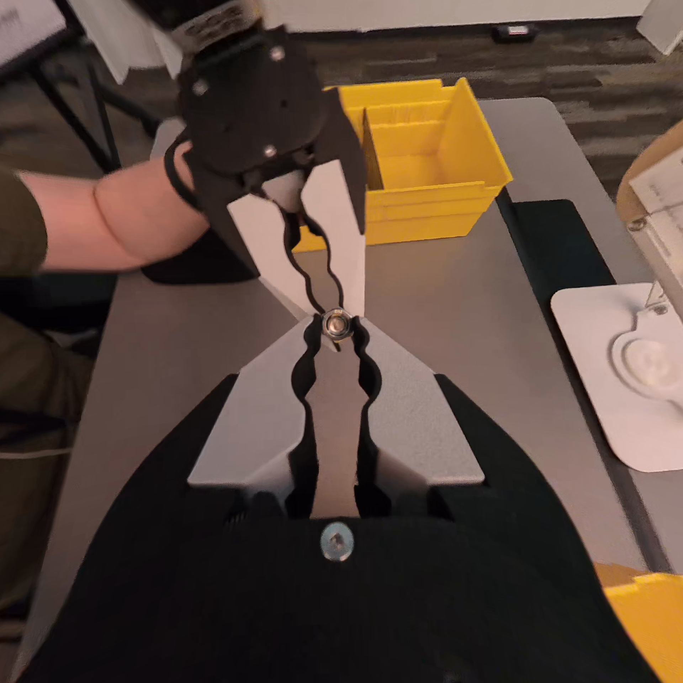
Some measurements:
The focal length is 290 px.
Would you say point [38, 35] is behind point [604, 0], depth-wise, from the camera's view?
no
Could you estimate how far point [511, 194] is from the camera?
Approximately 46.3cm.
between point [634, 317] and point [611, 97] which is further from camera
Point [611, 97], it's more distant.
From this vantage point, how far off is point [75, 561]?
Estimated at 27.8cm.
How far into the scene is point [463, 137], counting from the camera?
41.7cm, roughly.
how far is point [511, 194] from point [75, 561] in real life
It's about 72.2cm.
Determine the distance from point [38, 35] to point [463, 137].
That's roughly 79.2cm.
How much is the distance from point [634, 317] to point [611, 97]?
Best guess: 248.4cm.
